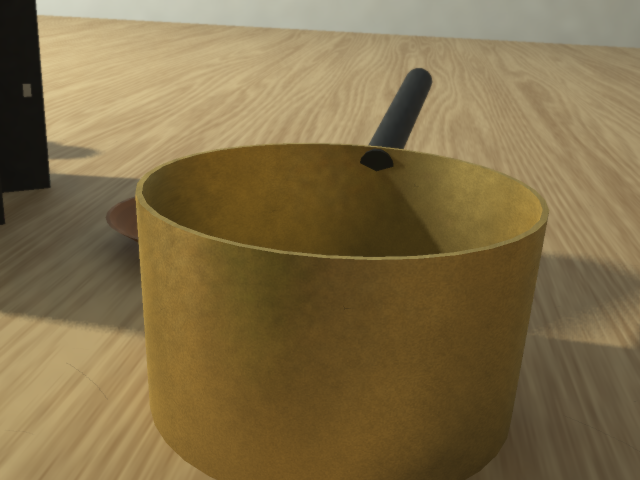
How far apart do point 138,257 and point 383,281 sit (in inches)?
13.47

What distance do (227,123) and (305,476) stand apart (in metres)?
0.835

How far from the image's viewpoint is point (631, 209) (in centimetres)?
77.1

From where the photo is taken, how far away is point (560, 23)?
2.746m

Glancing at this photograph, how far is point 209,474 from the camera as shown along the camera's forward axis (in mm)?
339

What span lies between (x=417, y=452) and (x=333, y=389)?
0.051m

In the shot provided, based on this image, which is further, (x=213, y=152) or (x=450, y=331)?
(x=213, y=152)

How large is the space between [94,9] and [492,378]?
2.948m

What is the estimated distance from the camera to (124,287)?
0.531 meters

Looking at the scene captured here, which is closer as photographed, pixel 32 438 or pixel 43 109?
pixel 32 438

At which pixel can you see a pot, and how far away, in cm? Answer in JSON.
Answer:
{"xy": [336, 326], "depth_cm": 29.2}

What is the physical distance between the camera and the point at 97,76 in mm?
1484

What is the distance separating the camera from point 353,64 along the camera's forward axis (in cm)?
186.4

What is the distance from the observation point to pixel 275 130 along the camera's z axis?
3.499 feet

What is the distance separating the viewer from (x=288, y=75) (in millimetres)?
1620

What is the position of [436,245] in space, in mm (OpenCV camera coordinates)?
(71, 3, 462)

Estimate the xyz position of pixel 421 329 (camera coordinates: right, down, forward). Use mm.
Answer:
(40, 35, 298)

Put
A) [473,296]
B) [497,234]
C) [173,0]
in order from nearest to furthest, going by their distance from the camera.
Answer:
[473,296]
[497,234]
[173,0]
